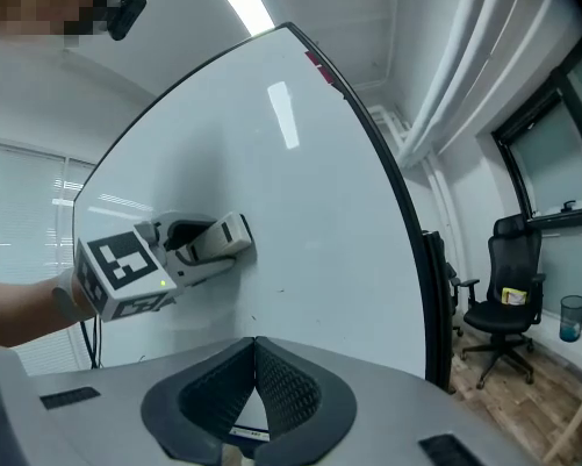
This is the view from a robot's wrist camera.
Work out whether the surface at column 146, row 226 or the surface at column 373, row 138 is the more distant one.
the surface at column 373, row 138
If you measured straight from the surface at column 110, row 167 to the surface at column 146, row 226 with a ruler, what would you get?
around 55.5 centimetres
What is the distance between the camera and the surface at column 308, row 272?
around 24.7 centimetres
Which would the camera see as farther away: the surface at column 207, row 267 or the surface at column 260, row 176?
the surface at column 260, row 176
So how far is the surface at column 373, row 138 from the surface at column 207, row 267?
around 30.3 centimetres
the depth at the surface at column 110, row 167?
around 39.7 centimetres
